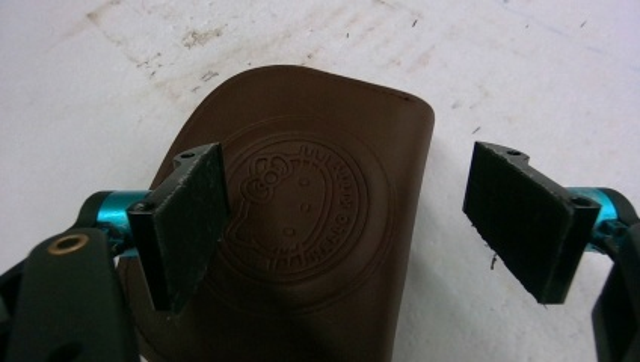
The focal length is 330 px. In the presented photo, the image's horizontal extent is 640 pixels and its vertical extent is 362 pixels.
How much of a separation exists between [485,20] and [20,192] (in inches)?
8.95

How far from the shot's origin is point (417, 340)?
0.100 meters

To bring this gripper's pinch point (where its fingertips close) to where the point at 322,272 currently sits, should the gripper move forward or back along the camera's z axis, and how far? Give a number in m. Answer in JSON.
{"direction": "back", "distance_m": 0.024}

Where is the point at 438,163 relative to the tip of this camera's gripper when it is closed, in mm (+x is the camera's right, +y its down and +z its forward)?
(37, -13, 15)

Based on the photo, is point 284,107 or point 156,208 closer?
point 156,208

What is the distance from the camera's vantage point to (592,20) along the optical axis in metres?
0.157

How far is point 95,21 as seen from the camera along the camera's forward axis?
18.9 cm

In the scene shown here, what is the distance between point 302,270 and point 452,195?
65mm

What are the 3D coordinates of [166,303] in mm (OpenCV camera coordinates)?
(-32, 26, 69)

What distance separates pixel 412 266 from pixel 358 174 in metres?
0.039

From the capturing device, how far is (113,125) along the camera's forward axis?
0.150 metres

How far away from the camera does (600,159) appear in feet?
0.402

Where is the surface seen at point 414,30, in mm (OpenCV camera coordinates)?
(48, -75, 164)

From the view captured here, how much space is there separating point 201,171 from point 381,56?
0.112 meters

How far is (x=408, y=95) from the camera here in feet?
0.373

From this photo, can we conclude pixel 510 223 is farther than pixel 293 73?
No

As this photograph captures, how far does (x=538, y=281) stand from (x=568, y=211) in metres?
0.019

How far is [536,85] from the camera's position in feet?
0.464

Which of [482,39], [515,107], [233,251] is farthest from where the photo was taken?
[482,39]

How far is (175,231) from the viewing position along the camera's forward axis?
0.229 feet

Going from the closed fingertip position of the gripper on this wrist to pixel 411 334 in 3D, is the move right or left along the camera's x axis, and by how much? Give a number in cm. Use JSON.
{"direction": "right", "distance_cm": 2.0}

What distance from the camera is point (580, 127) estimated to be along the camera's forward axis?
0.426 ft

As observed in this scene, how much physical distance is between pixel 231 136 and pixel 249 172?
0.049 feet

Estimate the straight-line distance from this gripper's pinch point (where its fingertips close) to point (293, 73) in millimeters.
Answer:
50

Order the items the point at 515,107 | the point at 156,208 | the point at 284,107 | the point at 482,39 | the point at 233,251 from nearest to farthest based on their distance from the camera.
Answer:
the point at 156,208 → the point at 233,251 → the point at 284,107 → the point at 515,107 → the point at 482,39

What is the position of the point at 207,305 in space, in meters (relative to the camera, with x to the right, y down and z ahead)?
(-0.030, 0.033, 0.088)

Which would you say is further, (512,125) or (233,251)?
(512,125)
